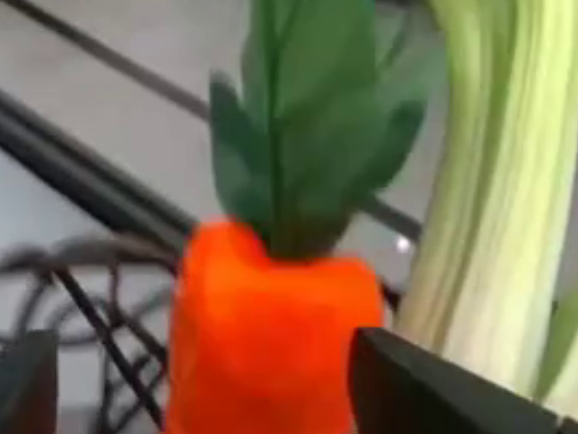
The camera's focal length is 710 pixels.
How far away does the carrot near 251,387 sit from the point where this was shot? Approx. 0.124 metres.
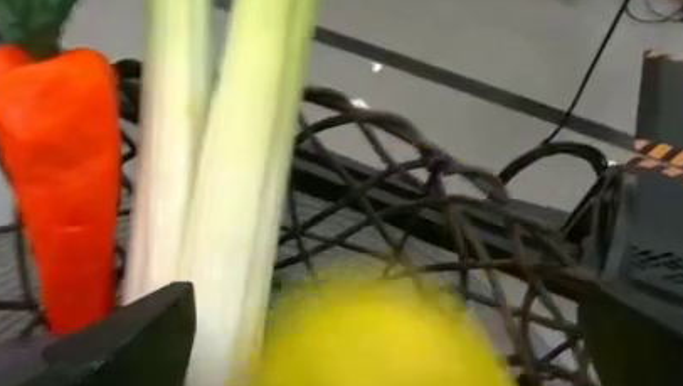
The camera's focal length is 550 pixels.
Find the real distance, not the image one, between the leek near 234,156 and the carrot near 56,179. Approx. 0.054 metres.
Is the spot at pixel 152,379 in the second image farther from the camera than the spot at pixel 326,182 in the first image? No.
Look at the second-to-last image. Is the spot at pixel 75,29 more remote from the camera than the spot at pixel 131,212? Yes.
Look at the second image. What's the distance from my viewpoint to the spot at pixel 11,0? Approx. 0.150 metres.
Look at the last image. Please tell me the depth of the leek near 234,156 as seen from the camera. Approx. 0.153 metres.
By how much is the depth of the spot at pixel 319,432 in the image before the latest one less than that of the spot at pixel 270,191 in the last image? 0.024 metres.
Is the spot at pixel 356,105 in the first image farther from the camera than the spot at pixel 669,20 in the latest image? No.
